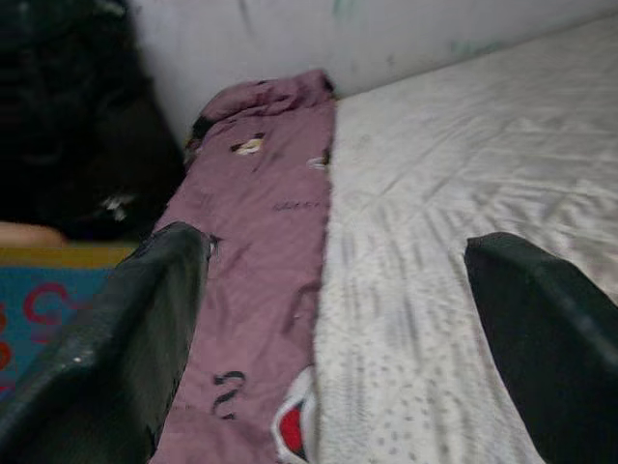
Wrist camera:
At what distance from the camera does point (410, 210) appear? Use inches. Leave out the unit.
27.1
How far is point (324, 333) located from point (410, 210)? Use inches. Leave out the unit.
11.2
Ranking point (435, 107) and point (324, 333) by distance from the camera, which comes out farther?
point (435, 107)
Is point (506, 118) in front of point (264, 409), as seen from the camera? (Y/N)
N
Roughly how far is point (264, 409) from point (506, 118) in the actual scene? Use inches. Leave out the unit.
30.4
